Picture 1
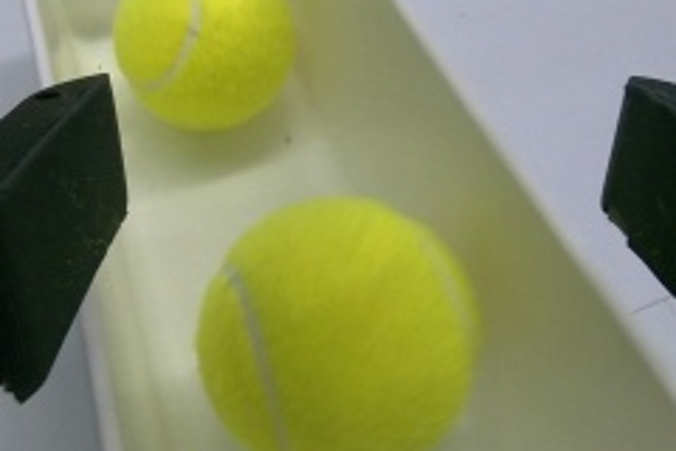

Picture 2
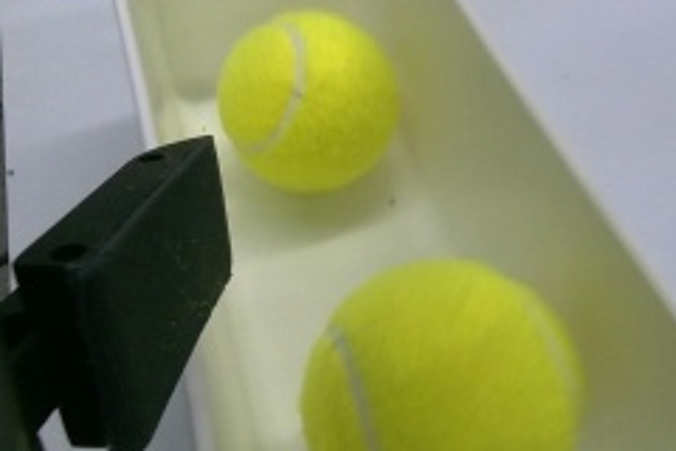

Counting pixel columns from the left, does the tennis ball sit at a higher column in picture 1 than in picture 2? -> no
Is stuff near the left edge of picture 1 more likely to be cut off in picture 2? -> no
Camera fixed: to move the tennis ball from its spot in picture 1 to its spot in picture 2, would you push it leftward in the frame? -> no
